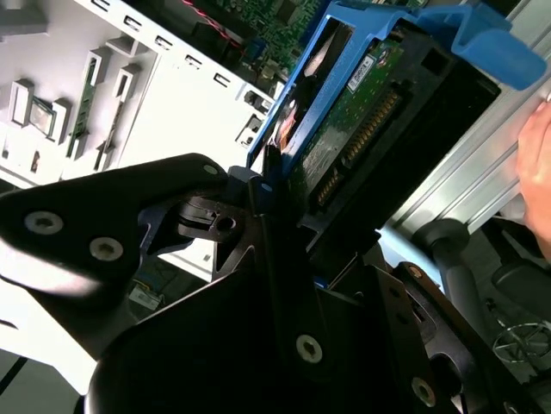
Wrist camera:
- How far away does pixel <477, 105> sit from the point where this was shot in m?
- 0.09 meters
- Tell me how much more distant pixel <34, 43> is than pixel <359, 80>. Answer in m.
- 0.27 meters
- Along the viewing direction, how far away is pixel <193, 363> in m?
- 0.06 meters
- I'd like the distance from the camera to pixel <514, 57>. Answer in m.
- 0.08 meters
